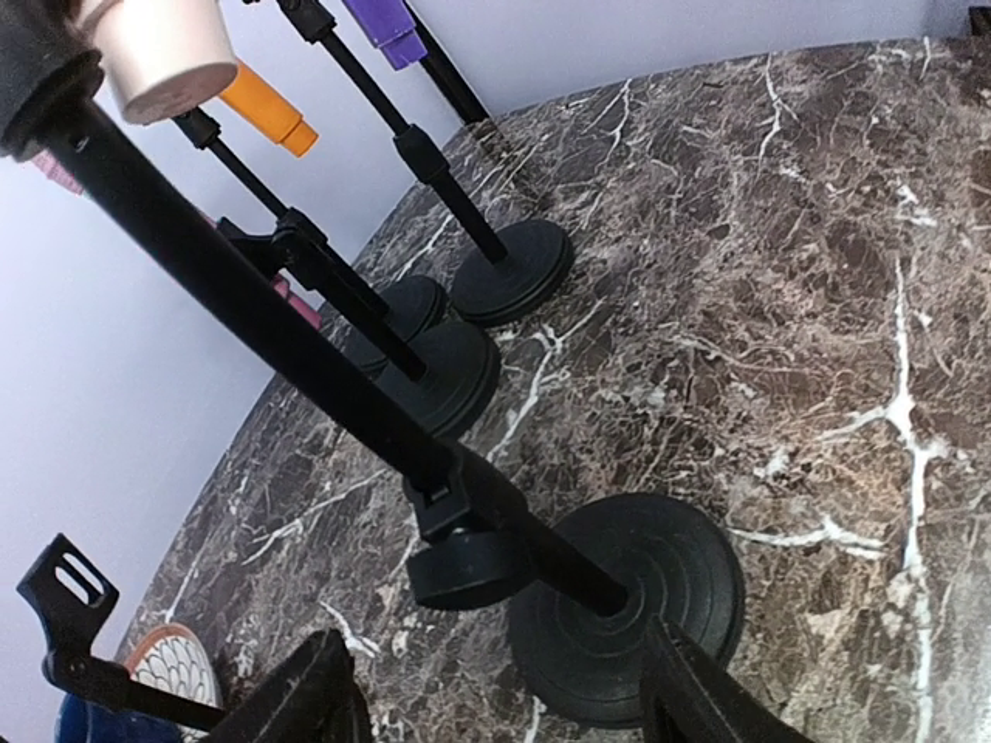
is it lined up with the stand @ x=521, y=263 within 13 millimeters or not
No
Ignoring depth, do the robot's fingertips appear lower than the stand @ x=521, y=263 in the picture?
Yes.
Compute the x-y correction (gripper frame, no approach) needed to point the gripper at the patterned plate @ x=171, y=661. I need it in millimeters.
It's 271 millimeters left and 284 millimeters down.
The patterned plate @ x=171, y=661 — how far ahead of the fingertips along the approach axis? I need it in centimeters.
16.0 centimeters ahead.
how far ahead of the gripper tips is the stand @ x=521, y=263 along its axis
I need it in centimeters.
I'd say 33.8 centimeters.
